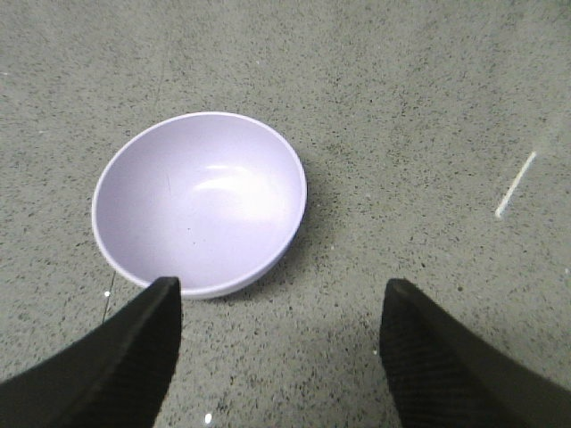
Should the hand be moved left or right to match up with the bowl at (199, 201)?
Left!
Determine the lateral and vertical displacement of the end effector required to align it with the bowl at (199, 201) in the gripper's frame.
You'd move 6.1 cm left and 4.7 cm down.
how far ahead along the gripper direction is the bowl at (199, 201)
Roughly 20.4 cm ahead of the tips.
